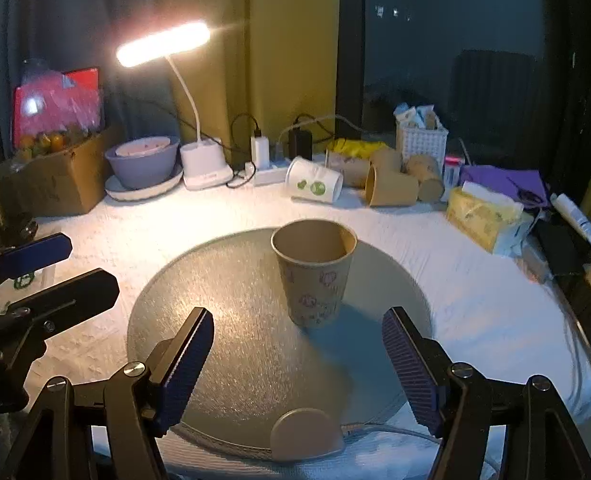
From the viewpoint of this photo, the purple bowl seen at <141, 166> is 50 cm away.
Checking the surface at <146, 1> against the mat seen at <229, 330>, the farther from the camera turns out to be the surface at <146, 1>.
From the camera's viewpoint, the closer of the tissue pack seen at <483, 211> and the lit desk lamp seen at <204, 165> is the tissue pack.
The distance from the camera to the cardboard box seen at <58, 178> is 41 cm.
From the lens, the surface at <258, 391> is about 21 cm away.
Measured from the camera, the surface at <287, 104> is 57 cm away.
